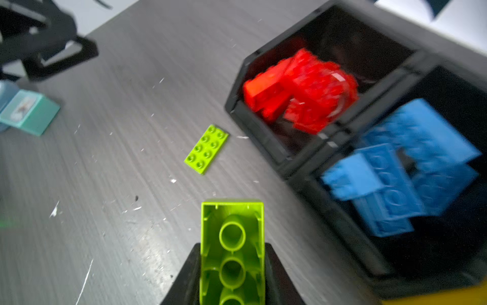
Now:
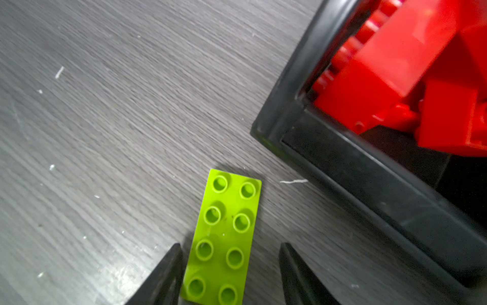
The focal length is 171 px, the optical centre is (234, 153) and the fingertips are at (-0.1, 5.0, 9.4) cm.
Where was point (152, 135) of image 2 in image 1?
[191, 110]
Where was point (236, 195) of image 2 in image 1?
[215, 135]
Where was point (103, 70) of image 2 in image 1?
[178, 81]
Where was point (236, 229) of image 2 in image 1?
[210, 145]
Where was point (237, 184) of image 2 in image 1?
[217, 131]
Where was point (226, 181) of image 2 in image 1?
[213, 128]
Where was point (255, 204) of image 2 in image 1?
[221, 141]
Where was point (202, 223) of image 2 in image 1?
[200, 141]
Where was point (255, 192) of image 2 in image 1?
[222, 136]
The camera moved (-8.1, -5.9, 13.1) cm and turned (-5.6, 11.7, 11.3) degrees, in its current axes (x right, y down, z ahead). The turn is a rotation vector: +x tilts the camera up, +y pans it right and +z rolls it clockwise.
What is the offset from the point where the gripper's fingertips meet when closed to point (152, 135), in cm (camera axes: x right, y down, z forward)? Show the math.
In image 1: (191, 110)
Lens distortion: small, but non-square pixels can throw off triangulation
Depth ≈ 11.6 cm
Right of the camera = (x − centre x) × depth / focal length = (152 − 234) × 11.6 / 171 = -5.6 cm
Down from the camera = (y − centre y) × depth / focal length = (135 − 153) × 11.6 / 171 = -1.2 cm
Offset = (right, down, depth) − fingertips = (-5.6, -1.2, 11.6) − (-0.1, 5.0, 9.4) = (-5.5, -6.2, 2.2) cm
Between the fingers? no
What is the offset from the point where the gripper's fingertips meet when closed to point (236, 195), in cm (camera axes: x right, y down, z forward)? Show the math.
In image 1: (215, 135)
Lens distortion: small, but non-square pixels can throw off triangulation
Depth ≈ 9.7 cm
Right of the camera = (x − centre x) × depth / focal length = (236 − 234) × 9.7 / 171 = 0.1 cm
Down from the camera = (y − centre y) × depth / focal length = (195 − 153) × 9.7 / 171 = 2.4 cm
Offset = (right, down, depth) − fingertips = (0.1, 2.4, 9.7) − (-0.1, 5.0, 9.4) = (0.2, -2.6, 0.3) cm
Between the fingers? no
